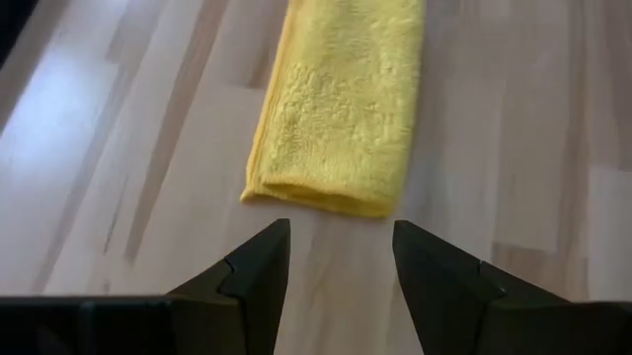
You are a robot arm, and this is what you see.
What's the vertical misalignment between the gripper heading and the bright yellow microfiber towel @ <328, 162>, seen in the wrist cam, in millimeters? 15 up
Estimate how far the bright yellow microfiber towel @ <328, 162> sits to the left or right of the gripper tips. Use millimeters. 6 to the left
